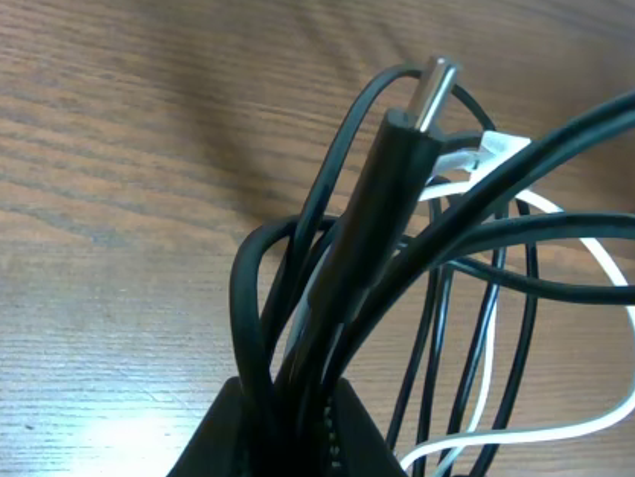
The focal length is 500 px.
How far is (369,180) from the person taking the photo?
0.274ft

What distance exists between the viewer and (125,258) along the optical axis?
0.275 m

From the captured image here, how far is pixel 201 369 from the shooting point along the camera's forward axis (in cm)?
28.9

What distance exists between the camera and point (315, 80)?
31.8 centimetres

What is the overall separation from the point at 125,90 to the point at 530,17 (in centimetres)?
30.3

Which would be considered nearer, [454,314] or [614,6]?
[454,314]

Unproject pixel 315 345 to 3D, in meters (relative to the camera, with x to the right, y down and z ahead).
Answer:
(0.000, 0.019, 0.088)

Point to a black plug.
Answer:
(410, 118)

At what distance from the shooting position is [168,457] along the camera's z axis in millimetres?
281

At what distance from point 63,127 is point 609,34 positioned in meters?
0.416

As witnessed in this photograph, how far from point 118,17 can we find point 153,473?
0.860 ft

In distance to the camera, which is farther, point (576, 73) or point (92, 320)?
point (576, 73)

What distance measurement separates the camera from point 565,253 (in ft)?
1.268

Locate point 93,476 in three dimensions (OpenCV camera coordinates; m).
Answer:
(-0.124, 0.132, 0.267)

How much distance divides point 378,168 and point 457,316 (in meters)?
0.290

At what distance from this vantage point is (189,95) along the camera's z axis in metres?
0.290

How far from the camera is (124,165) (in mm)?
276
